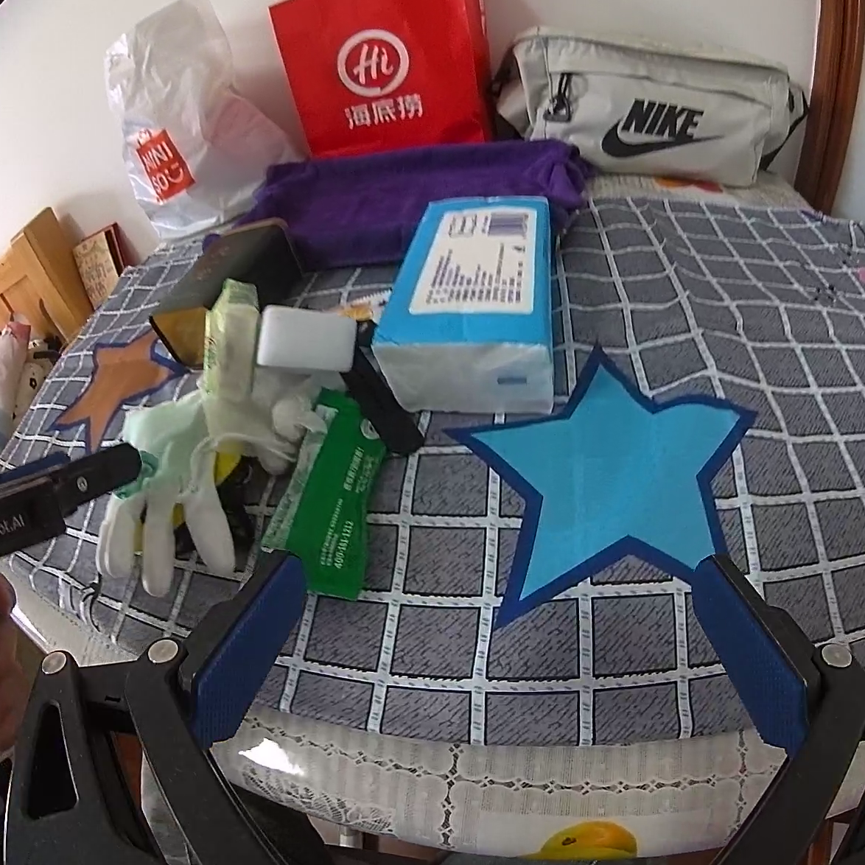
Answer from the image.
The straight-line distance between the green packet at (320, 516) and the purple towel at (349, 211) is 36.8 centimeters.
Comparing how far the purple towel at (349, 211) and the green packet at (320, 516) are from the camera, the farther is the purple towel.
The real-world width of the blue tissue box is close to 8.6 centimeters.
